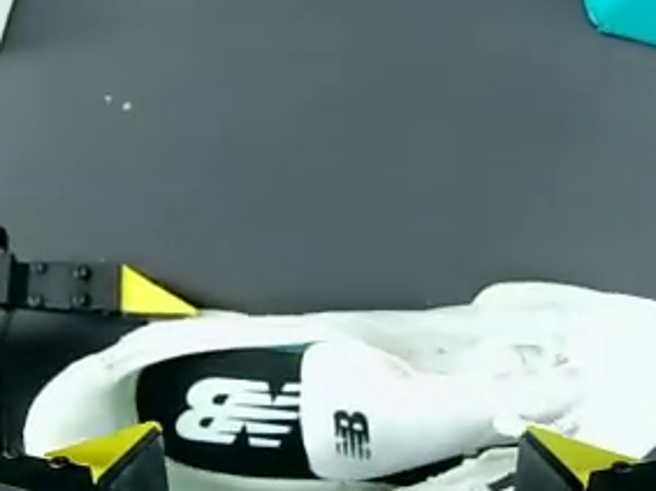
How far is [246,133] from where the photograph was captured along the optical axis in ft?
0.839

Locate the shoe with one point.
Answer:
(527, 367)

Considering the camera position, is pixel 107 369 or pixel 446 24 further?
pixel 446 24

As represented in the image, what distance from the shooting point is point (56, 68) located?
265 mm

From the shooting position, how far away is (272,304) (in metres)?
0.241

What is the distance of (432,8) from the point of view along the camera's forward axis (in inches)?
10.61

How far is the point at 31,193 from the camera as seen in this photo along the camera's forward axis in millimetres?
252

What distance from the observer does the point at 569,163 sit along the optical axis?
0.831 ft

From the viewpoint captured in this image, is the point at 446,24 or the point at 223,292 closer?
the point at 223,292

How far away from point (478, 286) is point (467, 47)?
0.458ft

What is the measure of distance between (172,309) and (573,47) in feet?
0.914

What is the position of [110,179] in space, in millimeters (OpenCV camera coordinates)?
(-121, -37, 252)

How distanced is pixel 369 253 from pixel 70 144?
184 millimetres

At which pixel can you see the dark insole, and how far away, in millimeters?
[221, 413], 194 millimeters

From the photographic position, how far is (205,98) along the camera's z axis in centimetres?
26.0

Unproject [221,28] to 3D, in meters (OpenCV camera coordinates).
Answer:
(-0.064, -0.129, 0.267)

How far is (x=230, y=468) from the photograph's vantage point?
193 millimetres

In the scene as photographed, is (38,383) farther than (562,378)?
Yes

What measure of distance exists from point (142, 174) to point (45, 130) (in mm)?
78
